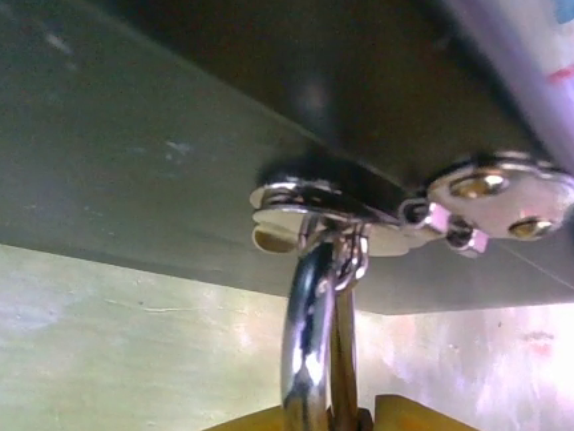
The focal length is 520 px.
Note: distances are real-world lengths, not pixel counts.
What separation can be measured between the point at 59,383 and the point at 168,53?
0.256 ft

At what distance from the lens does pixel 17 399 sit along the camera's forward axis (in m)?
0.090

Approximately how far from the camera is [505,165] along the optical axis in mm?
47

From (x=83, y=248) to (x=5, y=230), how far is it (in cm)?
1.2

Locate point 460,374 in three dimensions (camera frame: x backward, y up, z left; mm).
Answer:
(-226, -71, -78)

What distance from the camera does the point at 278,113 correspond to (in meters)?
0.044

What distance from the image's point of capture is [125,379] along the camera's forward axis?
0.345ft

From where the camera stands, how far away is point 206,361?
0.397 ft

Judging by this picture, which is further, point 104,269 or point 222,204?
point 104,269

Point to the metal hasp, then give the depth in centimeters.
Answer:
(303, 198), 5.7 centimeters

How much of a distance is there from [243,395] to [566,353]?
342 millimetres

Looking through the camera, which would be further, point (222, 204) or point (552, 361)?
point (552, 361)

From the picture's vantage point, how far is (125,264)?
0.346 ft

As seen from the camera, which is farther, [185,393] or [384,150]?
[185,393]

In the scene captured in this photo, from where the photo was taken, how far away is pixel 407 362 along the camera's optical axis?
19.1cm

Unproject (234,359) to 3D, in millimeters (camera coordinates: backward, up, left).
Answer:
(-127, -35, 13)

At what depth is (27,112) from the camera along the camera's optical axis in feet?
0.152
